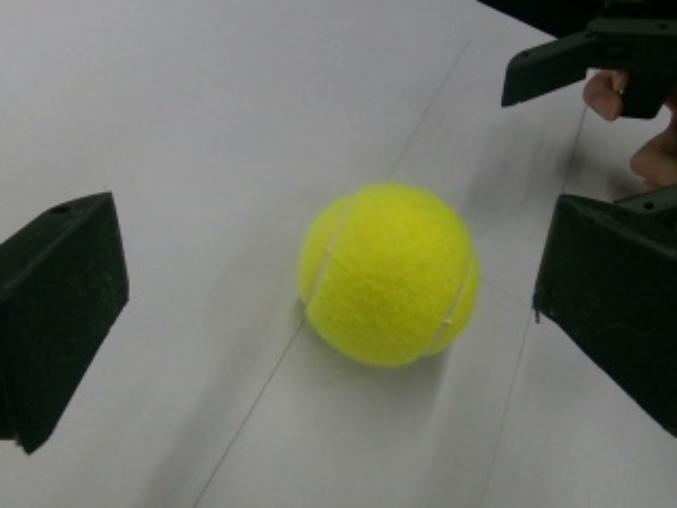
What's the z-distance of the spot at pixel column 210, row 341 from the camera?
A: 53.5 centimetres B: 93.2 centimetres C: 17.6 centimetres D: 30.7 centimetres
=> C: 17.6 centimetres
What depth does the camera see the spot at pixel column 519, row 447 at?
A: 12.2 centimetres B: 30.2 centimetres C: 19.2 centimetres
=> C: 19.2 centimetres
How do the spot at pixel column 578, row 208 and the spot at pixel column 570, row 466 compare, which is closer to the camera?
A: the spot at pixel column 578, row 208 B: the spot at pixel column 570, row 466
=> A: the spot at pixel column 578, row 208
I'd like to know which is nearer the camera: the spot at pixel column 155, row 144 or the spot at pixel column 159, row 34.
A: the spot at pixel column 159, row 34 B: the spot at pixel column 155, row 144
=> B: the spot at pixel column 155, row 144
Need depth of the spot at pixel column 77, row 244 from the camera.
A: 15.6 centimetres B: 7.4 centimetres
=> B: 7.4 centimetres
